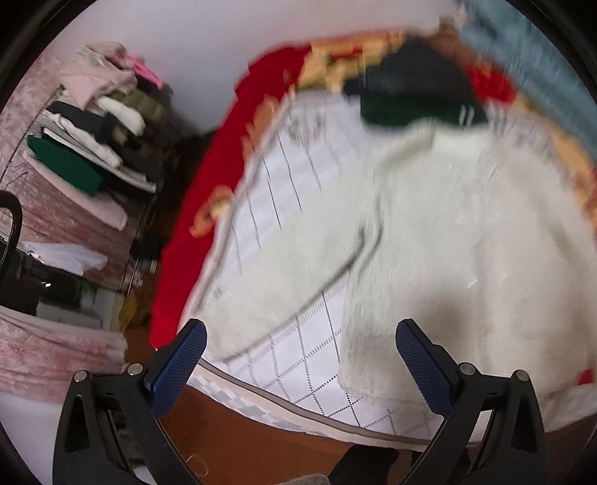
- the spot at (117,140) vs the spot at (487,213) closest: spot at (487,213)
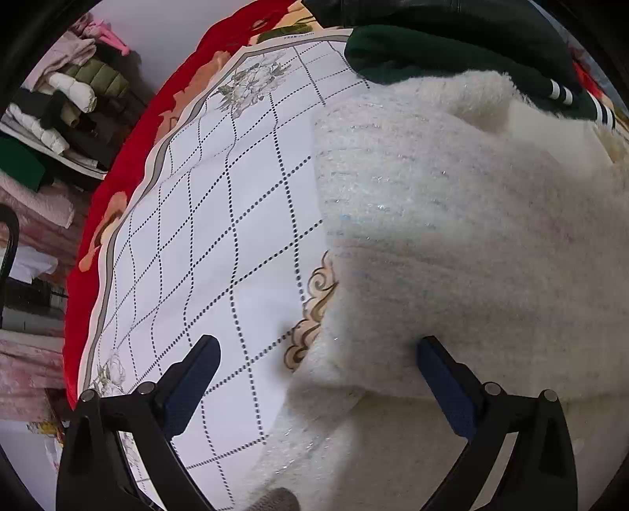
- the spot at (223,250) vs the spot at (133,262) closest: spot at (223,250)
